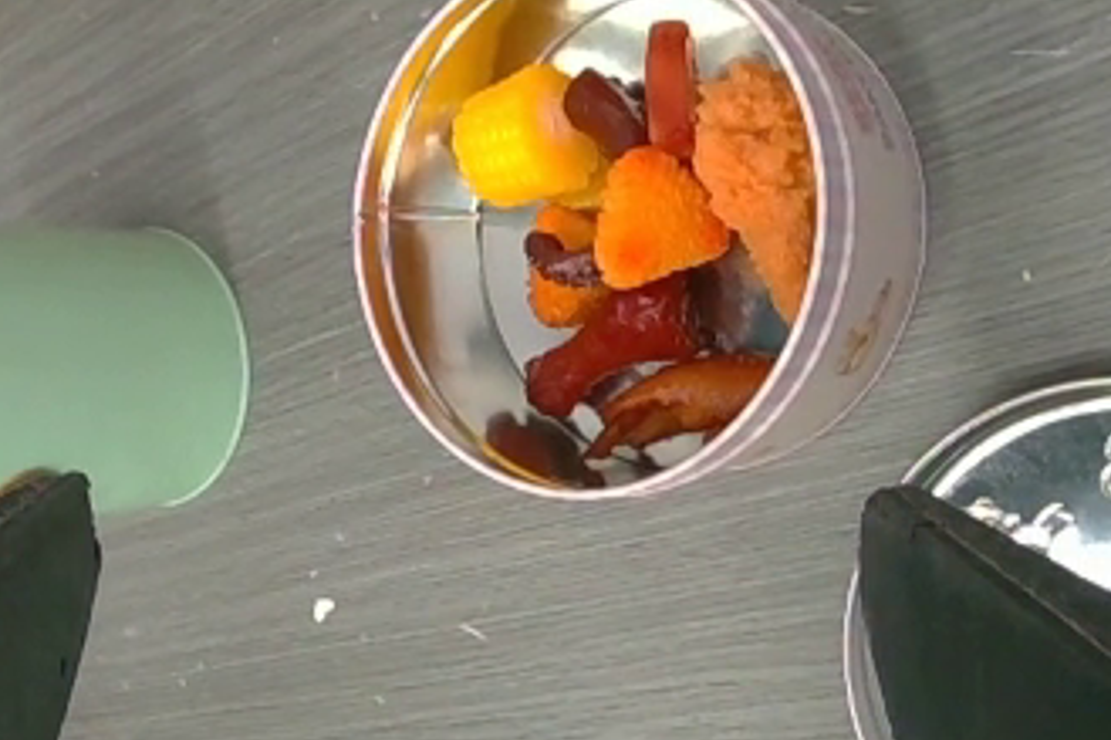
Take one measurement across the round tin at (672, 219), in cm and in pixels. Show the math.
Actual span ≈ 14.8 cm
Edge pixels: (356, 219), (923, 219)
Span in the image = 923 - 356 = 567 px
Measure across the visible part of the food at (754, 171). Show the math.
Actual span ≈ 6.2 cm
Edge pixels: (736, 62), (777, 309)
Span in the image = √((777 - 736)² + (309 - 62)²) = 250 px
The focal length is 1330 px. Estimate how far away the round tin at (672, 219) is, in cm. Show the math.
Distance = focal length × actual span / span in the image = 1330 × 14.8 / 567 = 34.7 cm
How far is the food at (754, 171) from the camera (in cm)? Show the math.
Distance = focal length × actual span / span in the image = 1330 × 6.2 / 250 = 33.0 cm
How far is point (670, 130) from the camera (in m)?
0.33
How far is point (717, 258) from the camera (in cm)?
35.5
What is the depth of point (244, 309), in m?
0.48
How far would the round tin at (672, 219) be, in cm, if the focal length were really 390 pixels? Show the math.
Distance = focal length × actual span / span in the image = 390 × 14.8 / 567 = 10.2 cm
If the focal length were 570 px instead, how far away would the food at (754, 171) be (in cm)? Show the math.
Distance = focal length × actual span / span in the image = 570 × 6.2 / 250 = 14.1 cm
